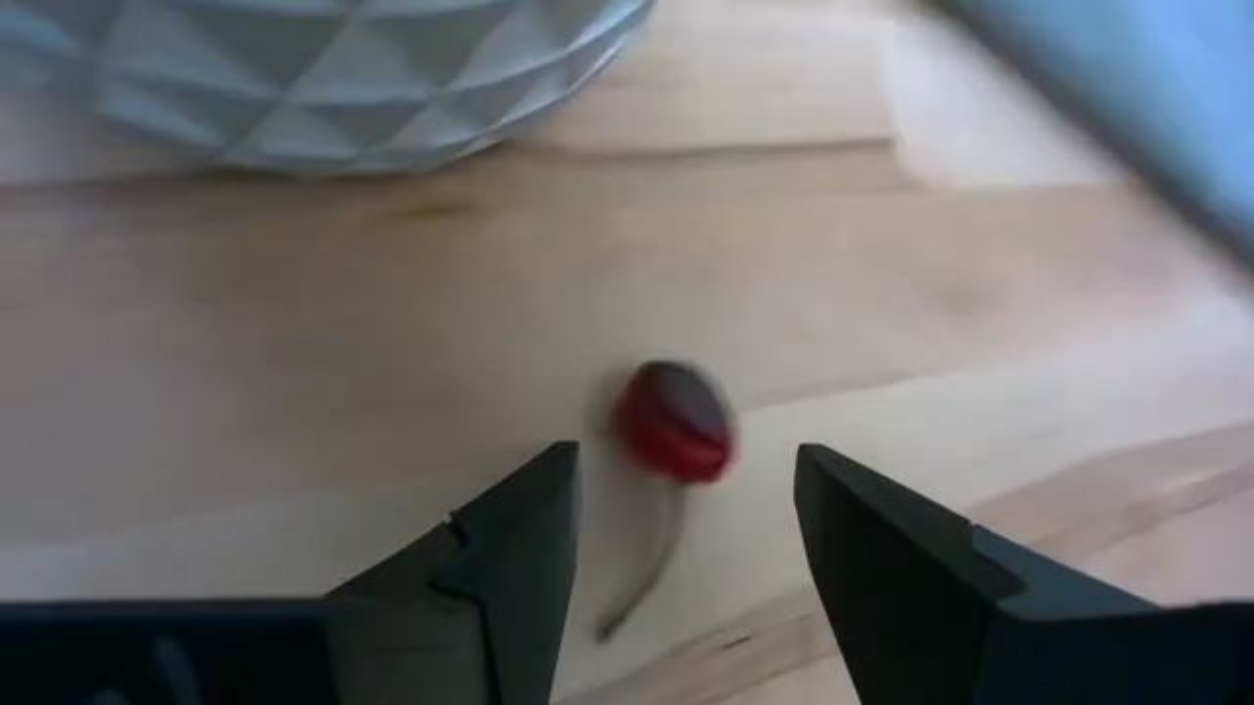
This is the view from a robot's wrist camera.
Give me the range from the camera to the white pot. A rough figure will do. approx. 70 mm
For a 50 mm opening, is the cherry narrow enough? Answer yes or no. yes
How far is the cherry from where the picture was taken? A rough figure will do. approx. 111 mm
